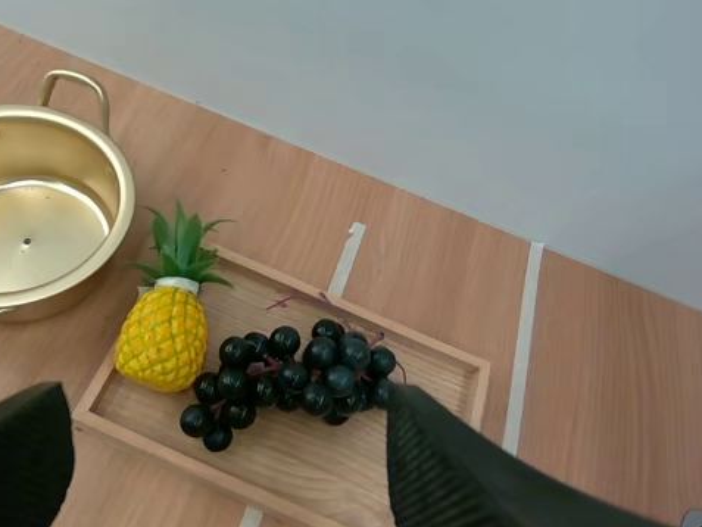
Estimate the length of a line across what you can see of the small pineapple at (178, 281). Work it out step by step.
Real size ≈ 11.4 cm
Opposite edges: (146, 385), (198, 219)
Apparent size = √((198 − 146)² + (385 − 219)²) = 174 px
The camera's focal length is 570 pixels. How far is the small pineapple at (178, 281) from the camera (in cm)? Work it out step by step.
Distance from the camera = focal length × real size / apparent size = 570 × 11.4 / 174 = 37.3 cm
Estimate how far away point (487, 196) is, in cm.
51.0
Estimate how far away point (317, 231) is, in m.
0.498
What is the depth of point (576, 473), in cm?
42.7
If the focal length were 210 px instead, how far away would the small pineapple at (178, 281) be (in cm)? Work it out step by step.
Distance from the camera = focal length × real size / apparent size = 210 × 11.4 / 174 = 13.8 cm
